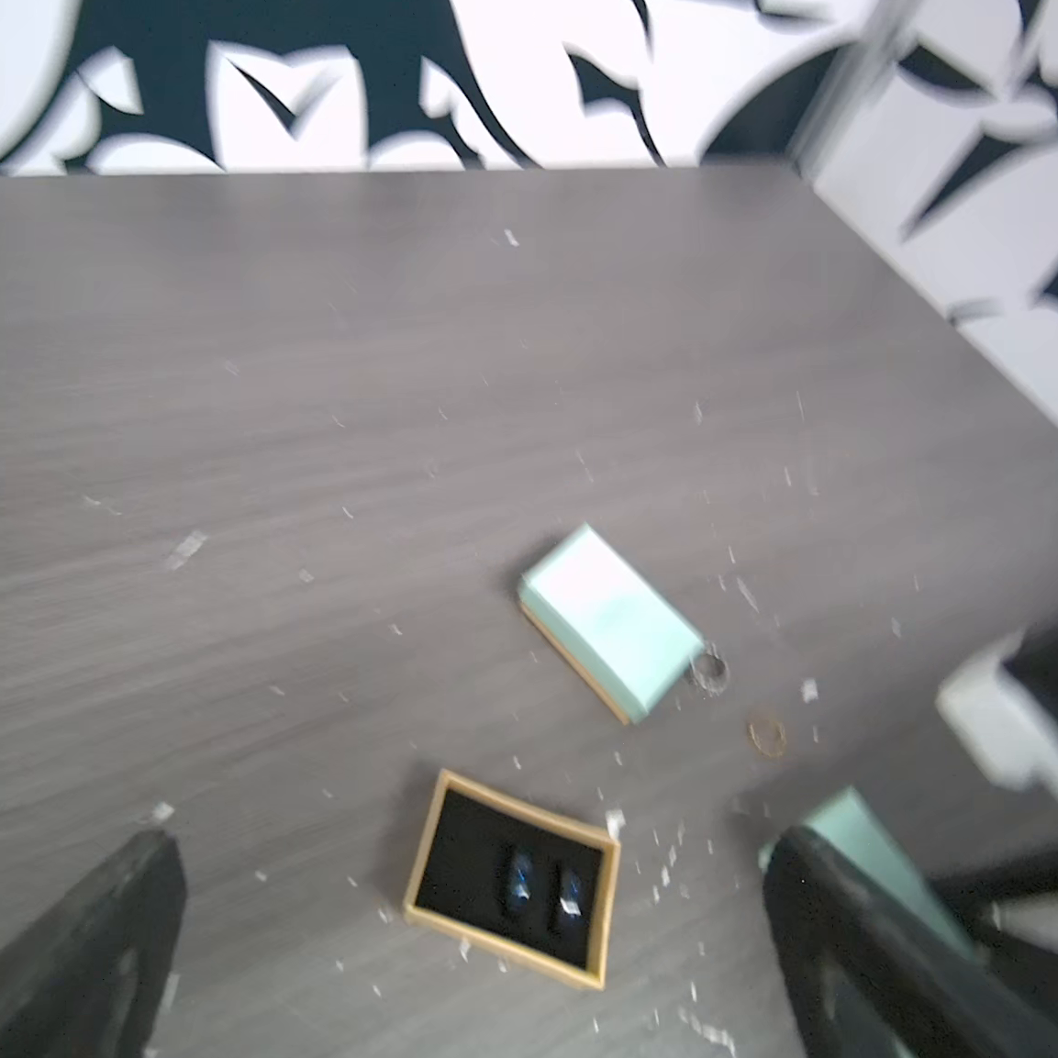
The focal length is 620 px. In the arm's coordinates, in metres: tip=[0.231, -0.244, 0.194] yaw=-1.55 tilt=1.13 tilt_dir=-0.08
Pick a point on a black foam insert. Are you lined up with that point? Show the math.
Black foam insert: at (479, 838)
Where the gripper would land if lowered vertically: (374, 956)
Gap right in the image ≈ 0.038 m
Gap up in the image ≈ 0.036 m
Image right, in the arm's axes = (cos(yaw), sin(yaw)) = (cos(-1.55), sin(-1.55)) = (0.021, -1.000)
Image up, in the arm's axes = (-sin(yaw), cos(yaw)) = (1.000, 0.021)
Move = gap right × image right + gap up × image up = 0.038 × (0.021, -1.000) + 0.036 × (1.000, 0.021) = (0.037, -0.037) m
Goal = tip + move = (0.231, -0.244) + (0.037, -0.037) = (0.268, -0.281) m
Distance to move = √(0.037² + (-0.037)²) = 0.052 m
Lined up (within 0.02 m)? 0.052 ≥ 0.02, so no
